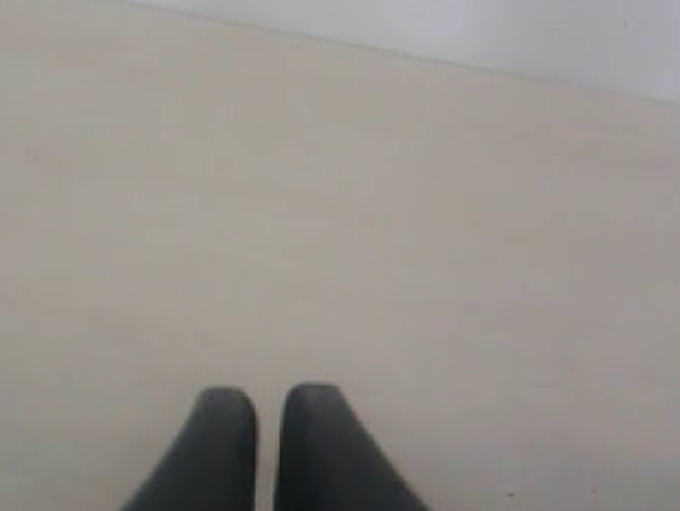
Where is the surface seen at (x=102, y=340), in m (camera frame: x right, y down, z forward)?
(-0.093, 0.033, 0.421)

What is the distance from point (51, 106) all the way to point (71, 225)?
0.112 m

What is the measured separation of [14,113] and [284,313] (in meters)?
0.194

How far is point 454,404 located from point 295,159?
0.181 metres

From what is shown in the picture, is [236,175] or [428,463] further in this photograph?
[236,175]

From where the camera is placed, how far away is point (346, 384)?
0.438 metres

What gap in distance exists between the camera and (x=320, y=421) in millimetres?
106

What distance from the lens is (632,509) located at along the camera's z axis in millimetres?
423

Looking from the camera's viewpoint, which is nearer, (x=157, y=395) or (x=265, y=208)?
(x=157, y=395)

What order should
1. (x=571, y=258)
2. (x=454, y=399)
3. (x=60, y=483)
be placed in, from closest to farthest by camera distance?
1. (x=60, y=483)
2. (x=454, y=399)
3. (x=571, y=258)

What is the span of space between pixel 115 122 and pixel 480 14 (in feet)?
0.880

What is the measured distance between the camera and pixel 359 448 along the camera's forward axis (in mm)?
100

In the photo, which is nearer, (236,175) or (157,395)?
(157,395)

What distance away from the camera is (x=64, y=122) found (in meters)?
0.553

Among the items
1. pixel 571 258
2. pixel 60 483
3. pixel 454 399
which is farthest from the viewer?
pixel 571 258

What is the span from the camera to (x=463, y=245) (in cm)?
54.8

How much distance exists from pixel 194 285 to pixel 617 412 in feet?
0.615

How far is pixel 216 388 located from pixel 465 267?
0.181 metres

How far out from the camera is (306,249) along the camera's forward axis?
0.508 metres

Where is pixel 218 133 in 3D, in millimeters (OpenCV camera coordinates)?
(-65, -66, 576)

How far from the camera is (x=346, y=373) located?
0.443 m

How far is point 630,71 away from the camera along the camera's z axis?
0.741m

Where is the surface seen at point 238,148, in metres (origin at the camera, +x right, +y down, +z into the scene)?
(-0.053, -0.056, 0.568)
